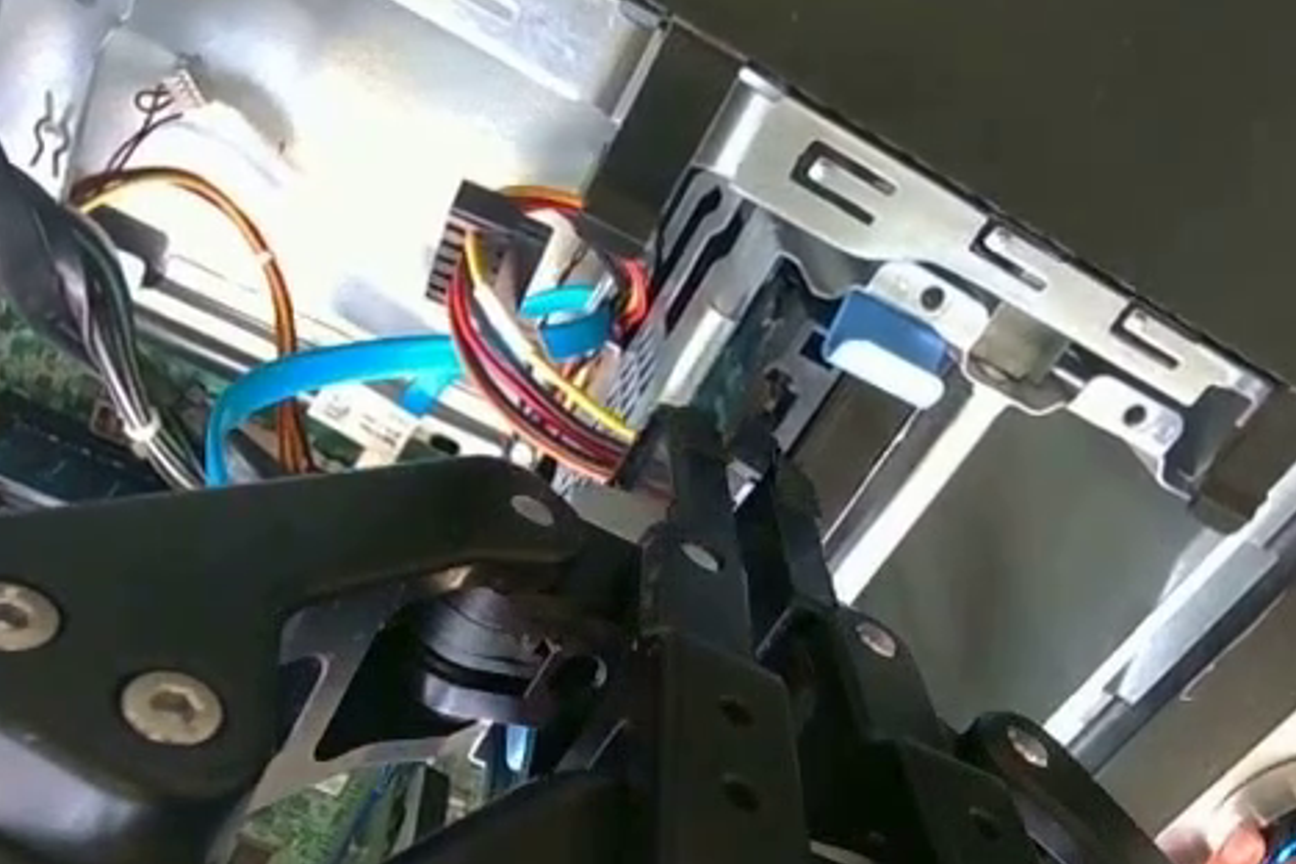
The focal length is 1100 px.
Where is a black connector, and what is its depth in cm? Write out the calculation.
Pixel: (516, 242)
Opposite edges: (441, 238), (535, 269)
Apparent span = √((535 - 441)² + (269 - 238)²) = 99 px
True span ≈ 1.5 cm
Depth = focal length · true span / apparent span = 1100 · 1.5 / 99 = 16.7 cm
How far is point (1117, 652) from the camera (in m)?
0.17
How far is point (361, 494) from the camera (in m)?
0.10
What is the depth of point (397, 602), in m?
0.10
